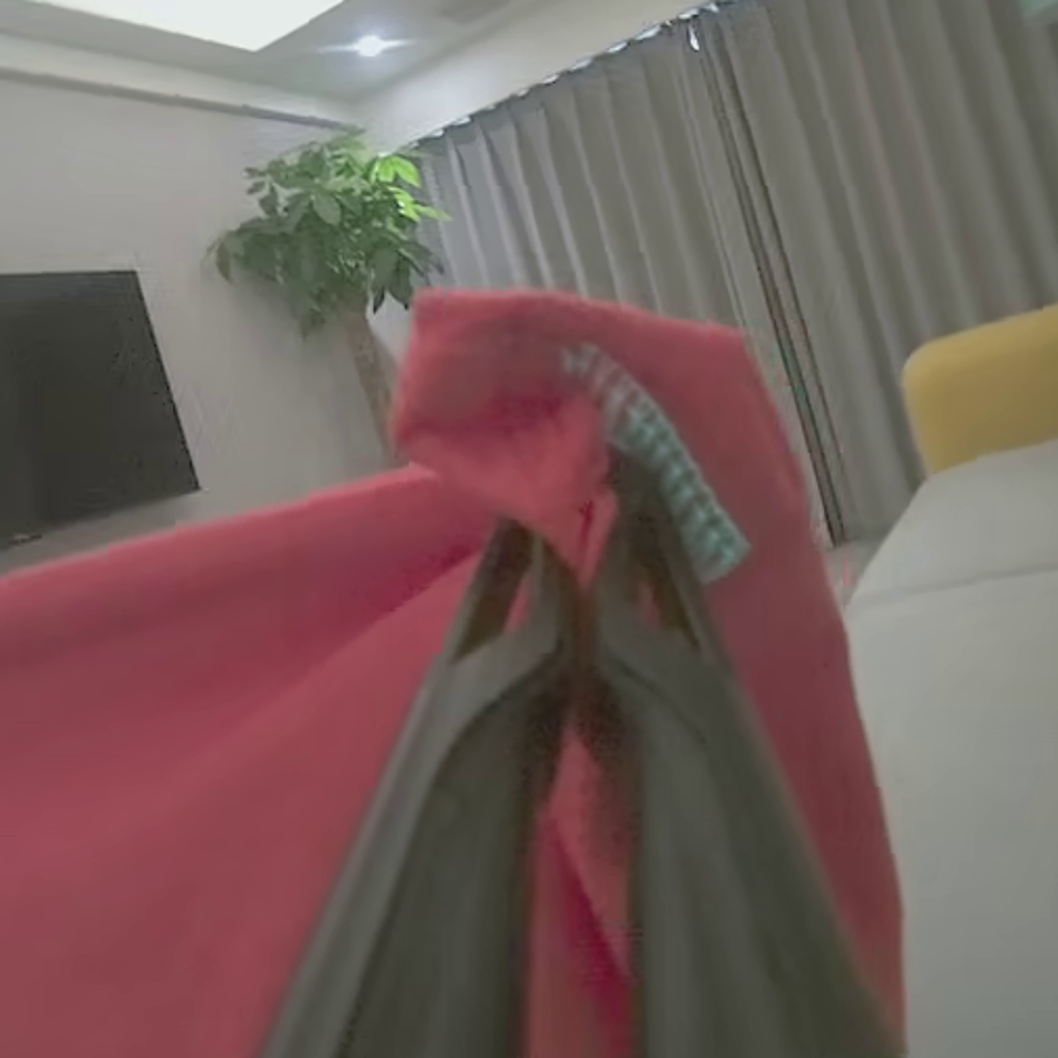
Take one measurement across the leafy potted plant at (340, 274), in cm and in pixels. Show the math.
Real size ≈ 63.9 cm
Edges: (298, 320), (417, 194)
Apparent size = √((417 - 298)² + (320 - 194)²) = 173 px
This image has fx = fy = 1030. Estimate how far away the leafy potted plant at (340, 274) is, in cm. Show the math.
Distance from the camera = focal length · real size / apparent size = 1030 · 63.9 / 173 = 380.4 cm
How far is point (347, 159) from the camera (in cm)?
372.7
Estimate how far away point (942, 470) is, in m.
2.847
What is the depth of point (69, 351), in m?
2.911
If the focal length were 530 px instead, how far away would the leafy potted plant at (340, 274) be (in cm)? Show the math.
Distance from the camera = focal length · real size / apparent size = 530 · 63.9 / 173 = 195.8 cm
